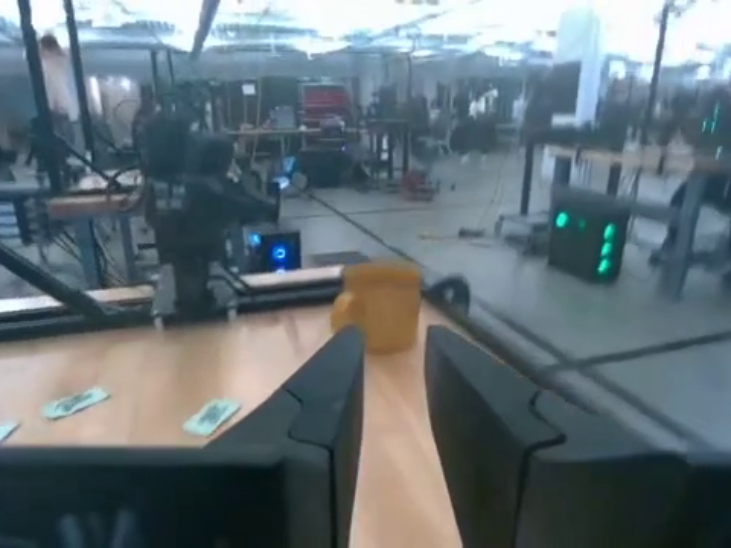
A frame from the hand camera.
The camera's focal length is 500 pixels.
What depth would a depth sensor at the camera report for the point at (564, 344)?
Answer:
2.87 m
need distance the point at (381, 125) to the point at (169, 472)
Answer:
5.10 m
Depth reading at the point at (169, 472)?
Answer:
0.03 m
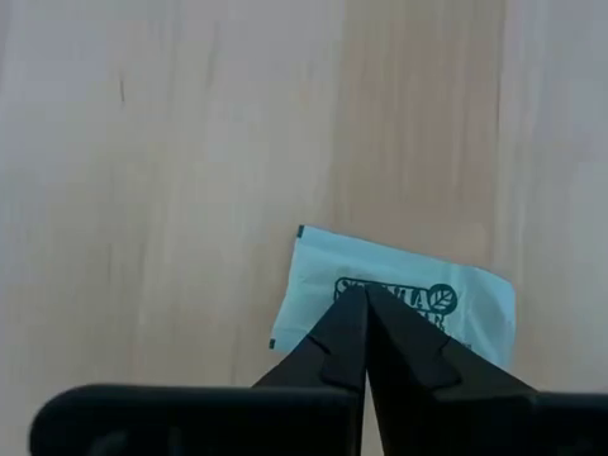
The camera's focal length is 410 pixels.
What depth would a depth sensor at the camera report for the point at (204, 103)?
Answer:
0.10 m
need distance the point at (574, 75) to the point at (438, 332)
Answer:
0.07 m
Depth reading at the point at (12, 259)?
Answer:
0.10 m
